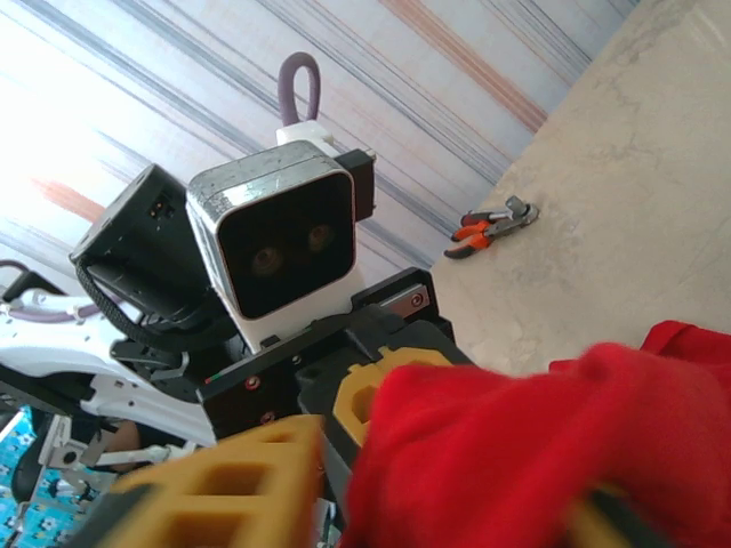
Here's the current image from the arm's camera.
**Relative to where the hand is now, is the red cloth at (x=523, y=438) left or right?**
Right

